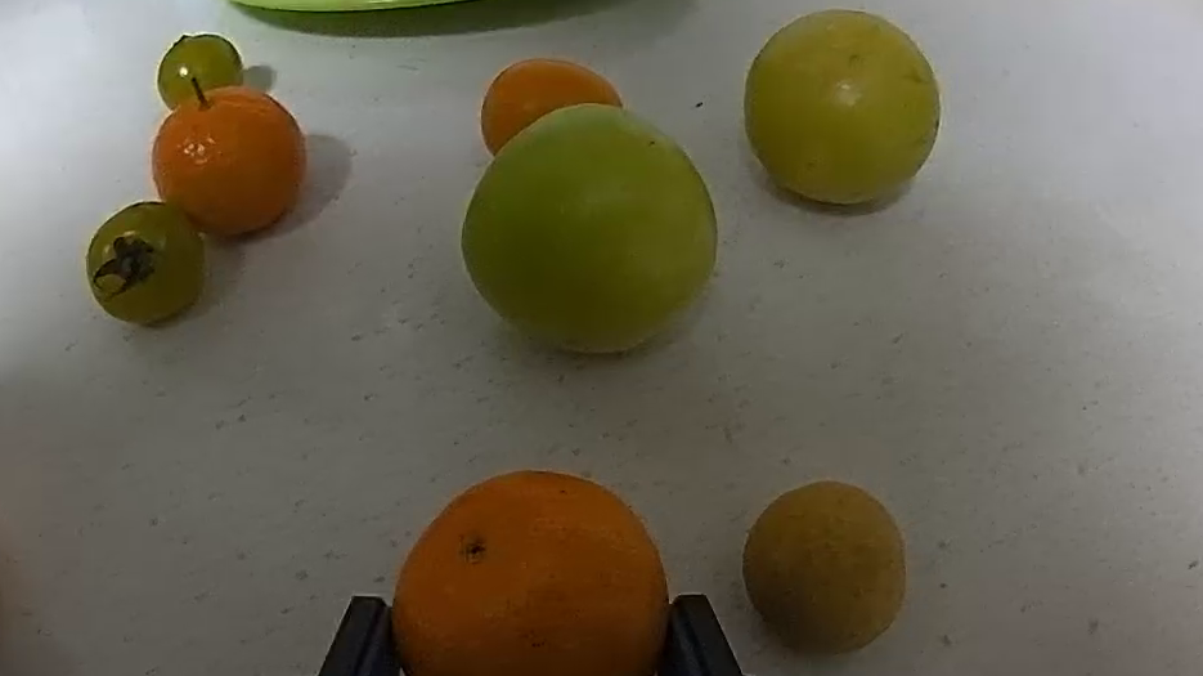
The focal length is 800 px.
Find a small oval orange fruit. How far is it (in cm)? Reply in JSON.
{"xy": [526, 89], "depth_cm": 18.5}
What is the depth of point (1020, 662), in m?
0.124
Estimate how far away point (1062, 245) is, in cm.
18.3
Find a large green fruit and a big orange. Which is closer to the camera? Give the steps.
Large green fruit: at (591, 223), depth ≈ 13.7 cm
Big orange: at (533, 589), depth ≈ 10.3 cm
Compare the depths: 10.3 < 13.7
Closer to the camera: big orange
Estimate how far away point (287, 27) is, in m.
0.266
